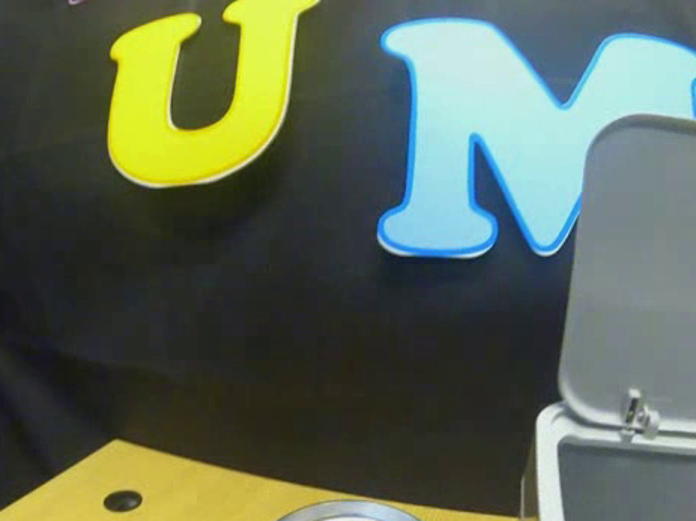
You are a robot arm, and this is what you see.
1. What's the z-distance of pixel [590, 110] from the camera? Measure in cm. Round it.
42 cm.
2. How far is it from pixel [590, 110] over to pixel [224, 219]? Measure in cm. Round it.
42 cm.
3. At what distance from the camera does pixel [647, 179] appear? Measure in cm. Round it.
21 cm.
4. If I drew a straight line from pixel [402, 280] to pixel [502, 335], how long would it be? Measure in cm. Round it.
12 cm.
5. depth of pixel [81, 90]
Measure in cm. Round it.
52 cm.
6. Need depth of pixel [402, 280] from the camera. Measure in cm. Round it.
50 cm.
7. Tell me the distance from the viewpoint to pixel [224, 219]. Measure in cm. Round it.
54 cm.
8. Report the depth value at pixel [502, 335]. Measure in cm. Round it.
47 cm.
